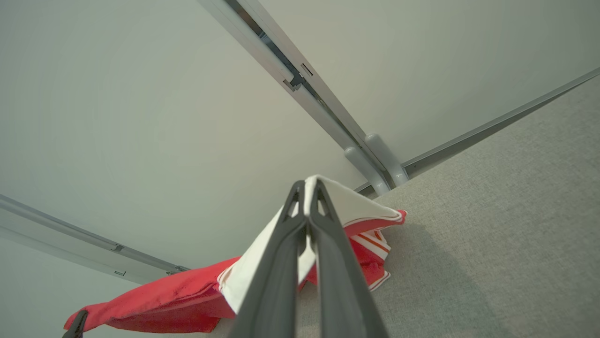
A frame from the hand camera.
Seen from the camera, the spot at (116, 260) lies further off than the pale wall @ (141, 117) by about 12.0 inches.
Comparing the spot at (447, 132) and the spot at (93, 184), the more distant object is the spot at (93, 184).
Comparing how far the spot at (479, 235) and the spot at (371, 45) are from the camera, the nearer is the spot at (479, 235).
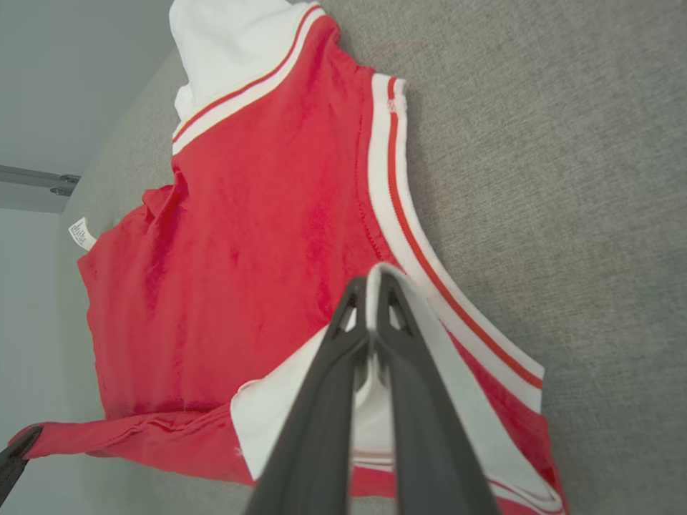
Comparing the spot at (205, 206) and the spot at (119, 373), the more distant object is the spot at (119, 373).
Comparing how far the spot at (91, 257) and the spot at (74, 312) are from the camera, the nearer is the spot at (91, 257).
